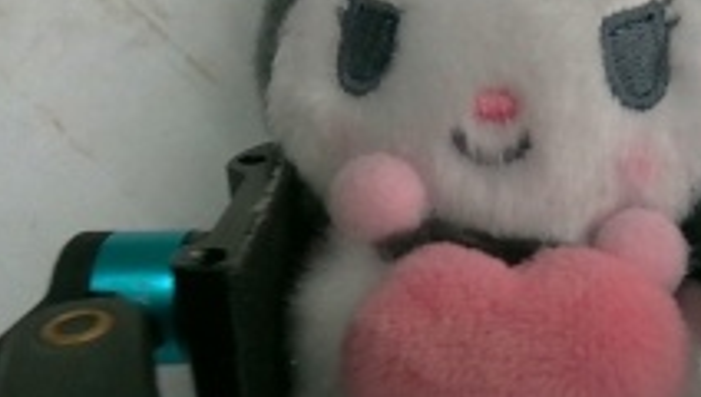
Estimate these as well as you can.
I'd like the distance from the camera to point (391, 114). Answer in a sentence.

In camera coordinates, point (391, 114) has a depth of 8.4 cm.

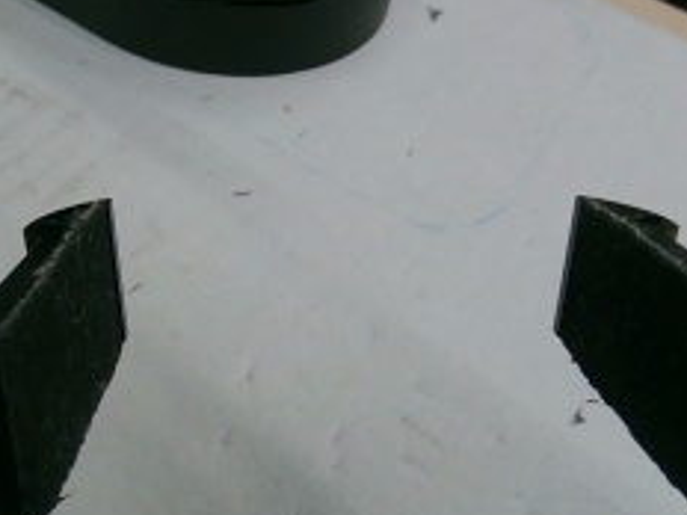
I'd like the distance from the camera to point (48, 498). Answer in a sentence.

In camera coordinates, point (48, 498) has a depth of 7.9 cm.

